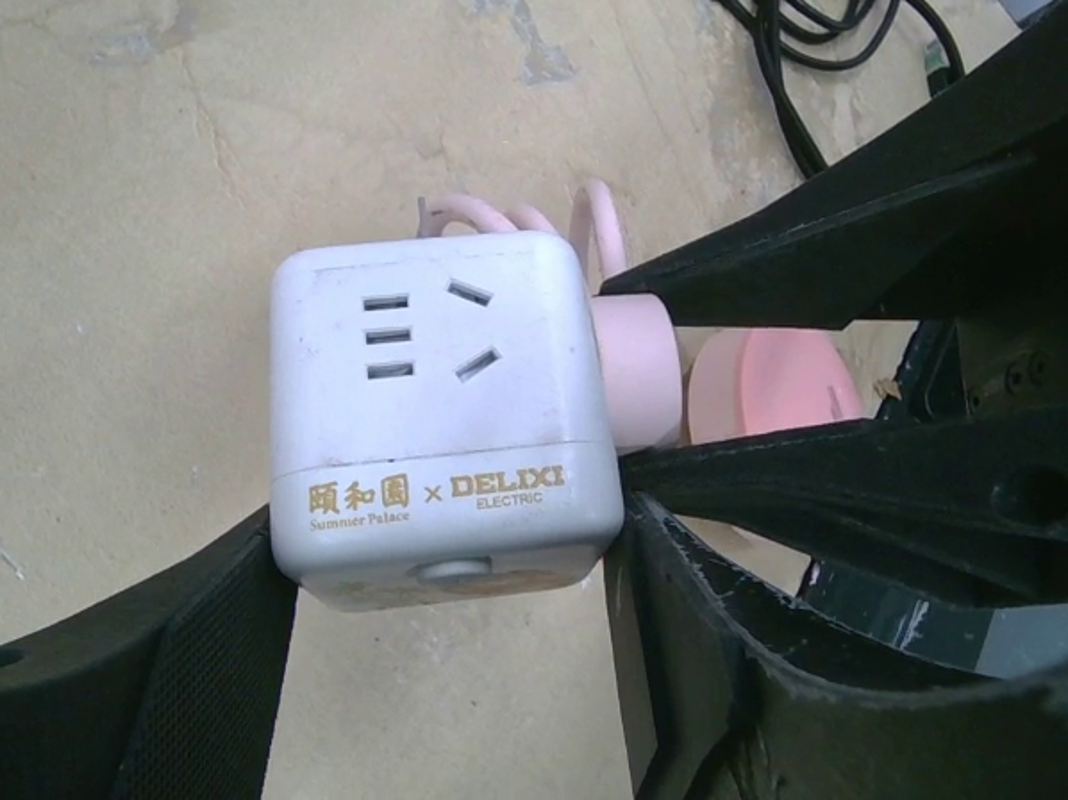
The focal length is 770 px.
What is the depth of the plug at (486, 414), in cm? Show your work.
Physical span: about 5.4 cm
Endpoints: (271, 435), (604, 403)
Apparent span = sqrt((604 - 271)^2 + (435 - 403)^2) = 335 px
Distance from the camera = focal length * physical span / apparent span = 770 * 5.4 / 335 = 12.4 cm
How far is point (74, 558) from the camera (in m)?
0.232
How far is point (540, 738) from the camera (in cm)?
28.8
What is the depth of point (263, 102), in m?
0.286
